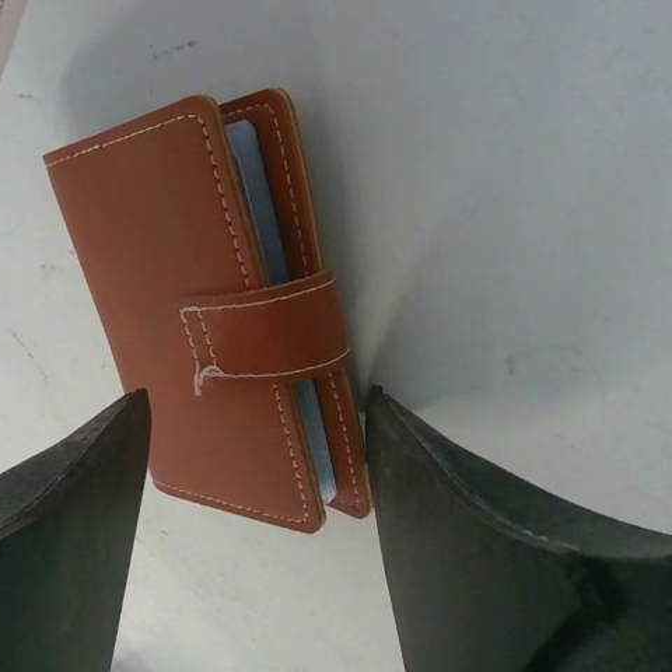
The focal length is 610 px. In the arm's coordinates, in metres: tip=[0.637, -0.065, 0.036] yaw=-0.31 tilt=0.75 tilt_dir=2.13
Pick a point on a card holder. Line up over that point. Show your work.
Card holder: at (221, 336)
Going straight down, the gripper lands at: (256, 404)
Error right in the picture ≈ -0.004 m
Error up in the picture ≈ 0.021 m
Picture right, in the arm's axes = (cos(yaw), sin(yaw)) = (cos(-0.31), sin(-0.31)) = (0.952, -0.305)
Picture up, in the arm's axes = (-sin(yaw), cos(yaw)) = (0.305, 0.952)
Move = error right × picture right + error up × picture up = -0.004 × (0.952, -0.305) + 0.021 × (0.305, 0.952) = (0.003, 0.021) m
Goal = tip + move = (0.637, -0.065) + (0.003, 0.021) = (0.640, -0.044) m
Length of the move = √(0.003² + 0.021²) = 0.021 m
Lined up before moving (within 0.02 m)? 0.021 ≥ 0.02, so no
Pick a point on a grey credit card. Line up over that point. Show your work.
Grey credit card: at (242, 136)
Going straight down, the gripper lands at: (256, 404)
Error right in the picture ≈ -0.003 m
Error up in the picture ≈ 0.063 m
Picture right, in the arm's axes = (cos(yaw), sin(yaw)) = (cos(-0.31), sin(-0.31)) = (0.952, -0.305)
Picture up, in the arm's axes = (-sin(yaw), cos(yaw)) = (0.305, 0.952)
Move = error right × picture right + error up × picture up = -0.003 × (0.952, -0.305) + 0.063 × (0.305, 0.952) = (0.016, 0.061) m
Goal = tip + move = (0.637, -0.065) + (0.016, 0.061) = (0.653, -0.004) m
Length of the move = √(0.016² + 0.061²) = 0.063 m
Lined up before moving (within 0.02 m)? 0.063 ≥ 0.02, so no
